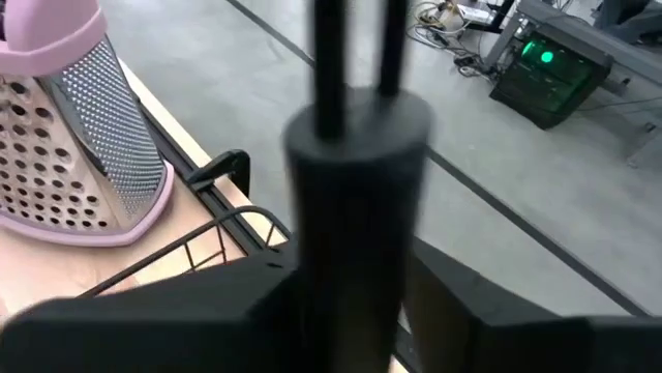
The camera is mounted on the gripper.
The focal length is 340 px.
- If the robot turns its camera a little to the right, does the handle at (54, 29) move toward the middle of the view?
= no
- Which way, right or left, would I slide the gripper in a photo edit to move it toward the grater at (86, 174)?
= left
